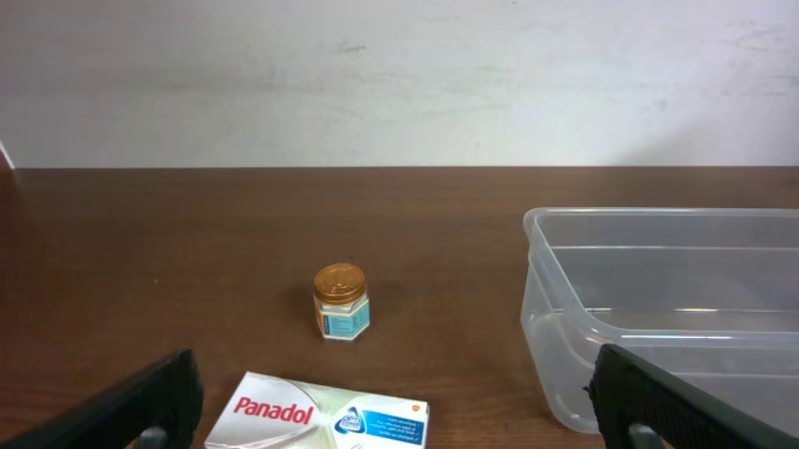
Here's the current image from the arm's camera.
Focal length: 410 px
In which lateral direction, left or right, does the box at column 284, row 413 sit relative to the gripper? Left.
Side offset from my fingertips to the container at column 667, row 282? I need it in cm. Estimate: 23.5 centimetres right.
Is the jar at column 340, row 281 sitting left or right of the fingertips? Looks like left.
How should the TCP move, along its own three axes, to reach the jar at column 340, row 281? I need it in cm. Go 4.6 centimetres left, 10.2 centimetres down and 18.8 centimetres forward.
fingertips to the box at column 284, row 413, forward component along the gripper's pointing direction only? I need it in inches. Close to 3.7 inches.
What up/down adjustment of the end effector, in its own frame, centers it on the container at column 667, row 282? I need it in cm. Move 12.8 centimetres down.
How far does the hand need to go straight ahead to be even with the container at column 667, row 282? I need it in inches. Something like 8.9 inches.
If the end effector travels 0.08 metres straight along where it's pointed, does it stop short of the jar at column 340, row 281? Yes.
